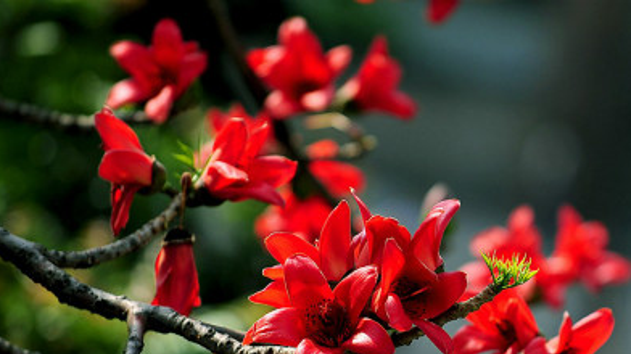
Question: Compute the depth of the thick grey branch @ (113, 246) in camera coordinates.
Answer: 34.4 in.

Question: Compute the depth of the blurred red flower @ (298, 69) in camera coordinates.
Answer: 51.1 in.

Question: Compute the depth of point (322, 253) in camera coordinates.
Answer: 33.6 in.

